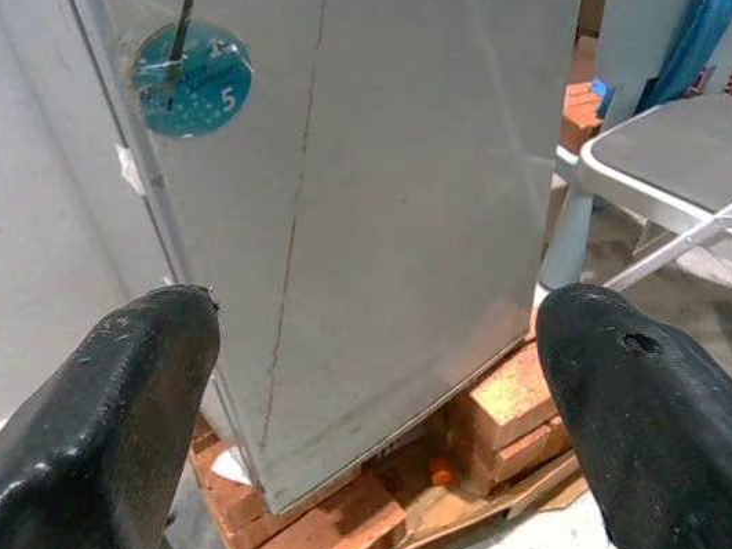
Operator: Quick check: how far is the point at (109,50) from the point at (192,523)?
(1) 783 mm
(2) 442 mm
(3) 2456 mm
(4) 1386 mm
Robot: (1)
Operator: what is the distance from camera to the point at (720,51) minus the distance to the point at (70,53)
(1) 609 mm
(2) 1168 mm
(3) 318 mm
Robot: (1)
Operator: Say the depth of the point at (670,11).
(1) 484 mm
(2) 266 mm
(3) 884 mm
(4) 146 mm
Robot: (3)
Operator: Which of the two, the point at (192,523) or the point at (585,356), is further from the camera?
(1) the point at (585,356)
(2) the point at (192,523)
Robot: (2)
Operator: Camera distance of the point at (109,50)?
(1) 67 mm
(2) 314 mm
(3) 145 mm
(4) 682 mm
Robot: (2)
